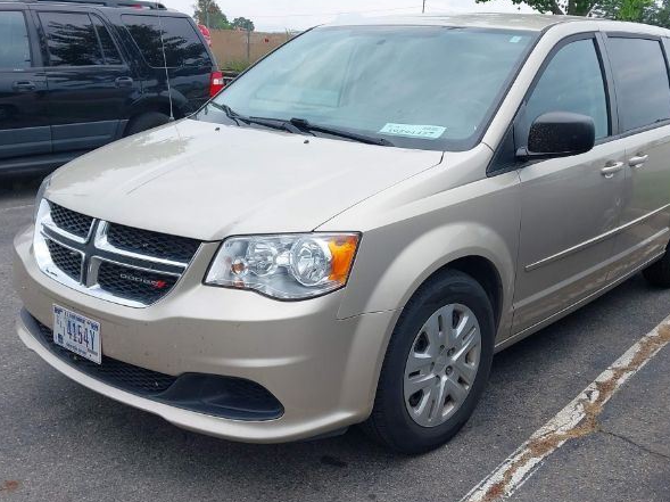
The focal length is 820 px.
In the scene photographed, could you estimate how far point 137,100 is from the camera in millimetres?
8363

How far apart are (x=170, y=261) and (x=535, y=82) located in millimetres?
1892

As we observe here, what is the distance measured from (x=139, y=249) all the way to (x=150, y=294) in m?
0.17

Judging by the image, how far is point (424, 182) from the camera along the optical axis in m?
3.10

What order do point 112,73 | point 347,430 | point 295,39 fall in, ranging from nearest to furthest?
1. point 347,430
2. point 295,39
3. point 112,73

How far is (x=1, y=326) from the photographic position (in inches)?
179

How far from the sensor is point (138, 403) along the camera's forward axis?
294 centimetres

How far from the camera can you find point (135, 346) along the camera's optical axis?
2883 millimetres

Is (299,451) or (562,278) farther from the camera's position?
(562,278)

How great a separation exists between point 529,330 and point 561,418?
1.46ft

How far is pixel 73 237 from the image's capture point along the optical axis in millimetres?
3185

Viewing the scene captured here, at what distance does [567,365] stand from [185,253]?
2342mm

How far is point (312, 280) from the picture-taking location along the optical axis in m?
2.76

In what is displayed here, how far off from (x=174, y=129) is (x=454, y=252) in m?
1.69

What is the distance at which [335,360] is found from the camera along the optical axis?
2801mm

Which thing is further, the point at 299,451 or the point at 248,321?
the point at 299,451

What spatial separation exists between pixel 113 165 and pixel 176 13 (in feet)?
19.2

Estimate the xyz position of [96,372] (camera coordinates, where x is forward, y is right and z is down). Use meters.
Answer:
(3.14, -0.91, 0.46)

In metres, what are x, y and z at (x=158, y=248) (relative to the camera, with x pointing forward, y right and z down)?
(2.89, -0.62, -0.01)

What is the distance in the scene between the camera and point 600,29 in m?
4.47

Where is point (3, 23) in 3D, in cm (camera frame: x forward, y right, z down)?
(757, -304, -209)

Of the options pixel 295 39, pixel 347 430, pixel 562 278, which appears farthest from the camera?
pixel 295 39
